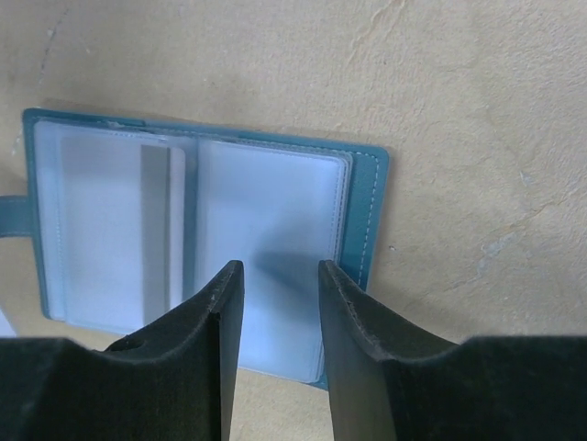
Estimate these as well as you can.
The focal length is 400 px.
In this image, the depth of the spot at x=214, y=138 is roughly 0.16 m.
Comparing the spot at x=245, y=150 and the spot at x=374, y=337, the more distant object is the spot at x=245, y=150.
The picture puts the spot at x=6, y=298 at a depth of 0.22 m.
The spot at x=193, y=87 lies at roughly 0.16 m from the camera.
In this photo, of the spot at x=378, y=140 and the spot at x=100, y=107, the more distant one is the spot at x=100, y=107.
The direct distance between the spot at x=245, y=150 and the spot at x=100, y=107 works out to 0.07 m.
